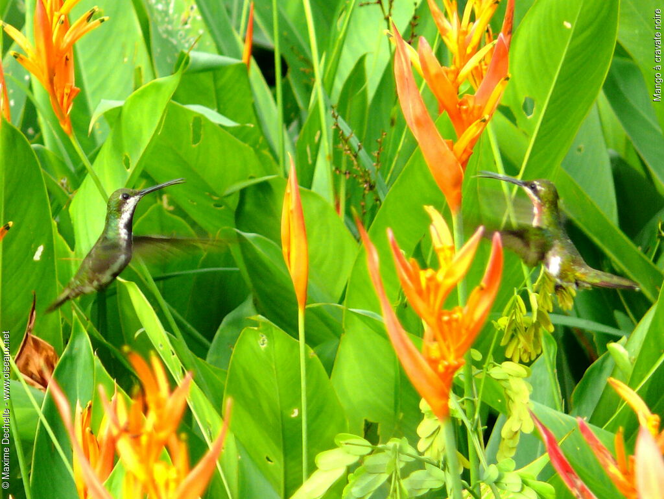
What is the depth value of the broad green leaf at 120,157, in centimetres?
88.9 cm
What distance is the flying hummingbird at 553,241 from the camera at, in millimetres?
754 mm
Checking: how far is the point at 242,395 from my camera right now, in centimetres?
72.7 cm
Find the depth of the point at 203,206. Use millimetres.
949 mm
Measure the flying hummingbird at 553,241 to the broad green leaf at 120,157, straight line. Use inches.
12.8 in
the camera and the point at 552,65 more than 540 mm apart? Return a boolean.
true
